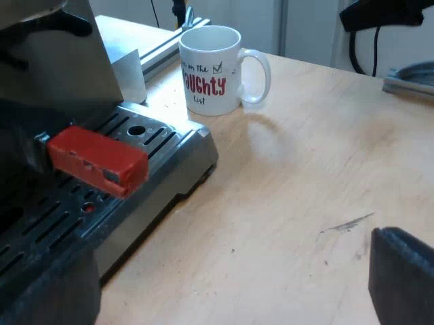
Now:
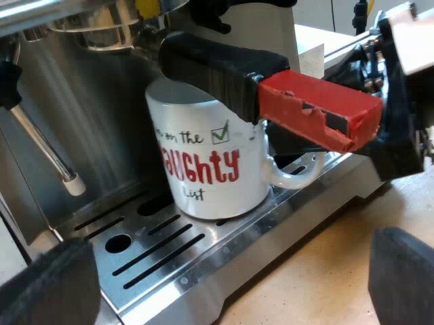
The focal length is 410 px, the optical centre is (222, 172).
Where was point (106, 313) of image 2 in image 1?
out of view
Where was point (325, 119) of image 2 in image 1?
[103, 174]
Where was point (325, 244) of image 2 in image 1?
[158, 239]
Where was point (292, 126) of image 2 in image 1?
[81, 178]
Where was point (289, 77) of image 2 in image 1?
[73, 135]
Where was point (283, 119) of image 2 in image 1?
[72, 171]
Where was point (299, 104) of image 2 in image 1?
[81, 162]
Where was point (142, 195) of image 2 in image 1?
out of view
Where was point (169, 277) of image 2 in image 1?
hidden
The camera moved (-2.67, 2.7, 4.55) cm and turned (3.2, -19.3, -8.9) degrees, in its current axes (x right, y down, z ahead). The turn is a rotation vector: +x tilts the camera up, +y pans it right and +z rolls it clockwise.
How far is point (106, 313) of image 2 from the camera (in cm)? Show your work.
In image 1: out of view, so can't triangulate
Depth by eye ≈ 25.7 cm
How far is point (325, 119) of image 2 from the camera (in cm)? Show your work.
In image 1: (103, 174)
Lens distortion: small
Without the rotation = (103, 174) rotated by (-3.2, 19.3, 8.9) degrees = (243, 189)
Parallax in x = 243 − 325 = -82 px
Pixels from centre = 243 − 222 = 21 px
Depth = (focal length × move right − pixels from centre × move ahead) / parallax = (410 × (-2.67) − 21 × 4.55) / (-82) = (-1094.7 − 95.55) / (-82) = -1190.25 / (-82) = 14.5 cm
